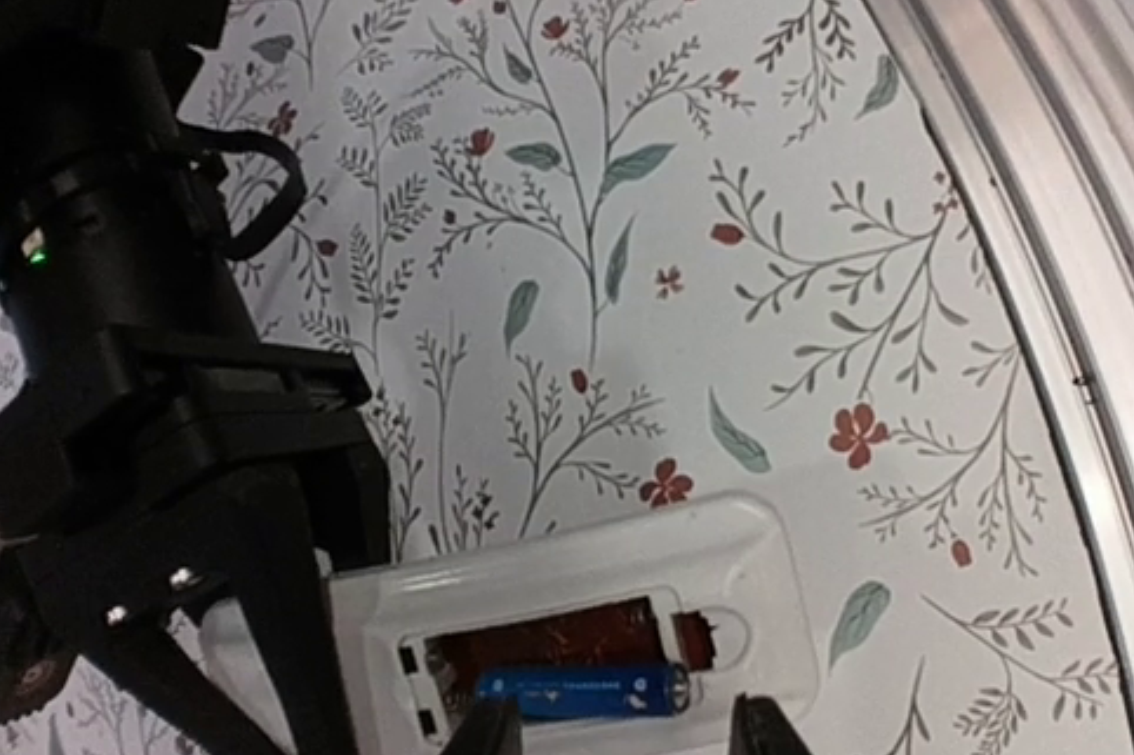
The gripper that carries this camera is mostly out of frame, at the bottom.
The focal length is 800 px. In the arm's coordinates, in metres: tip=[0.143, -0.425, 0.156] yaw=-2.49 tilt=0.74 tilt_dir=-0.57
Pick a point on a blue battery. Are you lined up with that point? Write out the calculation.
Blue battery: pixel (579, 695)
Going straight down, the gripper lands at: (705, 673)
Offset right in the picture ≈ -0.023 m
Offset up in the picture ≈ -0.004 m
Picture right, in the arm's axes = (cos(yaw), sin(yaw)) = (cos(-2.49), sin(-2.49)) = (-0.795, -0.606)
Picture up, in the arm's axes = (-sin(yaw), cos(yaw)) = (0.606, -0.795)
Move = offset right × picture right + offset up × picture up = -0.023 × (-0.795, -0.606) + (-0.004) × (0.606, -0.795) = (0.016, 0.017) m
Goal = tip + move = (0.143, -0.425) + (0.016, 0.017) = (0.159, -0.408) m
Distance to move = √(0.016² + 0.017²) = 0.023 m
Lined up (within 0.02 m)? 0.023 ≥ 0.02, so no
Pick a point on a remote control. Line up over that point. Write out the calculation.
Remote control: pixel (561, 582)
Going straight down, the gripper lands at: (705, 673)
Offset right in the picture ≈ -0.027 m
Offset up in the picture ≈ 0.018 m
Picture right, in the arm's axes = (cos(yaw), sin(yaw)) = (cos(-2.49), sin(-2.49)) = (-0.795, -0.606)
Picture up, in the arm's axes = (-sin(yaw), cos(yaw)) = (0.606, -0.795)
Move = offset right × picture right + offset up × picture up = -0.027 × (-0.795, -0.606) + 0.018 × (0.606, -0.795) = (0.032, 0.002) m
Goal = tip + move = (0.143, -0.425) + (0.032, 0.002) = (0.175, -0.423) m
Distance to move = √(0.032² + 0.002²) = 0.032 m
Lined up before moving (within 0.02 m)? 0.032 ≥ 0.02, so no
